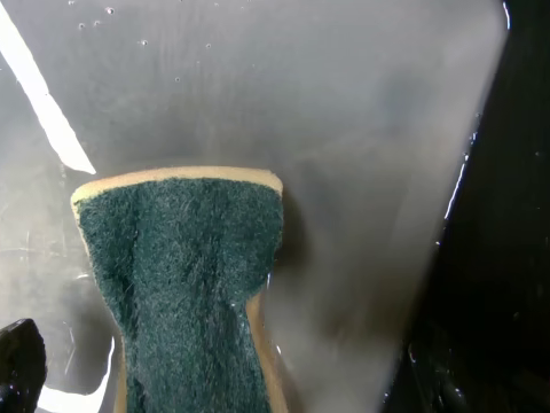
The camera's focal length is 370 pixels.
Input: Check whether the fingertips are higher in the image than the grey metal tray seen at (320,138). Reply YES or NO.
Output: NO.
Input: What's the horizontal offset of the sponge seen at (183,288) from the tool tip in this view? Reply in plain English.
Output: The lateral move that lines the hand up with the sponge seen at (183,288) is 0.4 inches to the left.
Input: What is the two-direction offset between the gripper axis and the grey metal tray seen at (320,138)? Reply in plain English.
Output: To center the grey metal tray seen at (320,138) on the tool axis, the gripper moves 1.2 inches to the right and 1.6 inches up.
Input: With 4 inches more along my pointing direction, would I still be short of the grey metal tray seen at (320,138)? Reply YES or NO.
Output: NO
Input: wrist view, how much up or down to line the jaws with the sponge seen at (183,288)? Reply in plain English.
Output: From the hand camera's perspective, the sponge seen at (183,288) is offset from the gripper centerline by 0.6 inches up.
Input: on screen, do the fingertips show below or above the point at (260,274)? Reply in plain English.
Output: In the photo, the fingertips are below the point at (260,274).
